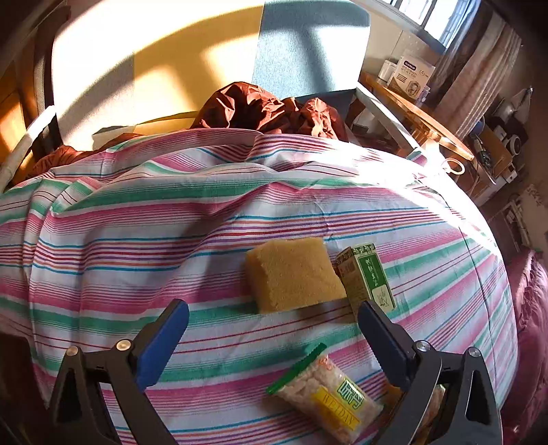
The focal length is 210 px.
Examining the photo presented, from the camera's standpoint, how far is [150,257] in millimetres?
165

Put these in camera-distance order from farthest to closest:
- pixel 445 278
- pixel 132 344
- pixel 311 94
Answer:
pixel 311 94
pixel 445 278
pixel 132 344

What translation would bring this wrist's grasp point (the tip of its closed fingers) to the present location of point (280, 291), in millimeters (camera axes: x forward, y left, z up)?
(17, -6, -2)

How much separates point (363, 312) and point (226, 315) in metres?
0.107

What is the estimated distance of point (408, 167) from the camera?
0.337 meters

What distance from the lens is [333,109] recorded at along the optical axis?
0.500 metres

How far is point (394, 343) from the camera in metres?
0.071

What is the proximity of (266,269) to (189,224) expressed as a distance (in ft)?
0.289

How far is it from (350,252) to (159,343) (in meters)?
0.164

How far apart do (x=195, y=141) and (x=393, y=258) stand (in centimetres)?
28.4

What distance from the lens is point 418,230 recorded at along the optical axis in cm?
25.9

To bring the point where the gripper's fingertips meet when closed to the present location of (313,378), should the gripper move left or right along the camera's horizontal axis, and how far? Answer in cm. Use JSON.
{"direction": "right", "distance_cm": 3.1}

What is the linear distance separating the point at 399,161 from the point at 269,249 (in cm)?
33.8

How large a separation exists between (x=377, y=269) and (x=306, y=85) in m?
0.650

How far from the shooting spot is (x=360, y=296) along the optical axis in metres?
0.173

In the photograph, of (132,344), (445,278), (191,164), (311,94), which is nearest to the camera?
(132,344)

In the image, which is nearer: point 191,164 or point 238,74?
point 191,164

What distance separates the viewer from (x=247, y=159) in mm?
220

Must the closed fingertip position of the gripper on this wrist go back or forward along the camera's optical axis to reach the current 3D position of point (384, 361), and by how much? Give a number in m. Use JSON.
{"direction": "back", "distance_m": 0.056}

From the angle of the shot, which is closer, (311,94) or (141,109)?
(141,109)

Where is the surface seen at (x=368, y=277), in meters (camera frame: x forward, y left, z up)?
(0.171, -0.085, -0.033)

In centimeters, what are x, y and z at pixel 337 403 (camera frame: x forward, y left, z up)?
(12.0, -5.0, -12.6)

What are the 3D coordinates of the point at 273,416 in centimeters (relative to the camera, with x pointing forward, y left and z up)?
(12.7, -0.1, -14.4)

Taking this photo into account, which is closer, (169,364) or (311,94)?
(169,364)

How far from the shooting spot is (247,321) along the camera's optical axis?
0.533 feet

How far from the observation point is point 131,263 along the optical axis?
6.20 inches

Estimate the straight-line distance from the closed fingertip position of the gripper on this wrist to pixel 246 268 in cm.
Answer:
5.3
